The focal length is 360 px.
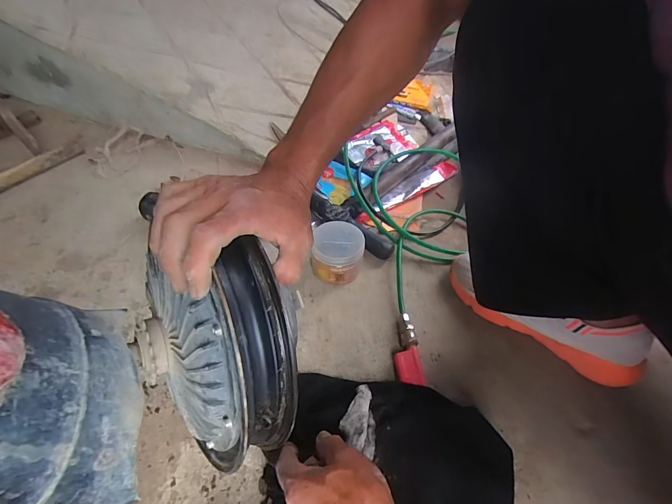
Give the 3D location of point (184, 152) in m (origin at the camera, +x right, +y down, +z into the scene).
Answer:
(-0.333, -0.219, 0.784)

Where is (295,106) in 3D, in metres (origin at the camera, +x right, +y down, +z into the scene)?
(-0.101, -0.362, 0.884)

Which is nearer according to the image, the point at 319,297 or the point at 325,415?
the point at 325,415

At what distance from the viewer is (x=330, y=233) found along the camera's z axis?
1.855ft

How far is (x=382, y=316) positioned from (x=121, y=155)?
679 millimetres

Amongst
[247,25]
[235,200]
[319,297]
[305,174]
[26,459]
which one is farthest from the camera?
[247,25]

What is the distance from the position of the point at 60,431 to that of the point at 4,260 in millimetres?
680

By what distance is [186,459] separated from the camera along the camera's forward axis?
16.52 inches

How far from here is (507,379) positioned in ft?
1.595

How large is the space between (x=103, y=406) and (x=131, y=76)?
0.816 metres

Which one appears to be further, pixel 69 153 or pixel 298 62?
pixel 298 62

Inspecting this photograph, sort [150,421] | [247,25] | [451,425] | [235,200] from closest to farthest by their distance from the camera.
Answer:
[235,200]
[451,425]
[150,421]
[247,25]

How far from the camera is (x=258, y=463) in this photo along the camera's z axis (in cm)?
41.7

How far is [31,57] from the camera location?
0.827 m

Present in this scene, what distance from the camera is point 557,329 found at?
47.4cm

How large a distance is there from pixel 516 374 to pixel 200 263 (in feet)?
1.475

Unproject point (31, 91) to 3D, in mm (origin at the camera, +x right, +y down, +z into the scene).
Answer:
(-834, -439, 971)

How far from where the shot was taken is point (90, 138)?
897mm

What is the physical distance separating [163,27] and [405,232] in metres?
0.813

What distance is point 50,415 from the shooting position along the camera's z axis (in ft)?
0.433

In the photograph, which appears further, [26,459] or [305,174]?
[305,174]

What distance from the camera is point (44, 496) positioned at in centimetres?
12.5

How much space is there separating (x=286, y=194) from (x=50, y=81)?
94.3 cm
